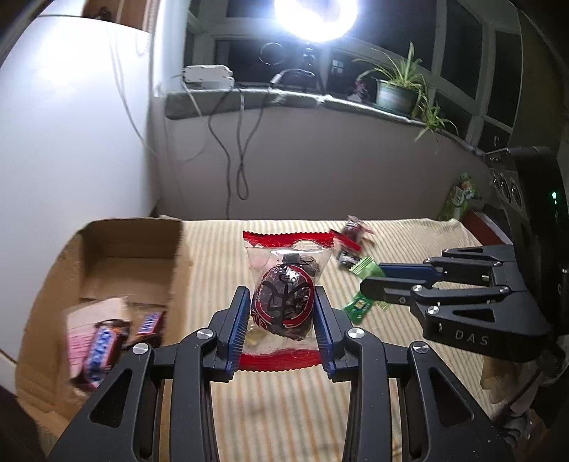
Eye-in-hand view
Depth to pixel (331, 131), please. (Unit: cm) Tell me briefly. Measured from the camera, pixel (331, 131) is 56.8cm away.
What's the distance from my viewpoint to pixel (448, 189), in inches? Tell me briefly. Looking through the camera, pixel (448, 189) is about 30.0in away.
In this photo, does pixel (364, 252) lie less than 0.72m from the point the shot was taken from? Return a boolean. true
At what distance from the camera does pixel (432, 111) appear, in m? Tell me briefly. Seen from the camera, pixel (432, 111) lies at a depth of 0.452m.
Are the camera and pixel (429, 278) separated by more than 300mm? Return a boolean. false
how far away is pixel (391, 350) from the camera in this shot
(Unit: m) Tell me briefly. In this image, the depth of pixel (391, 350) is roughly 0.070m.
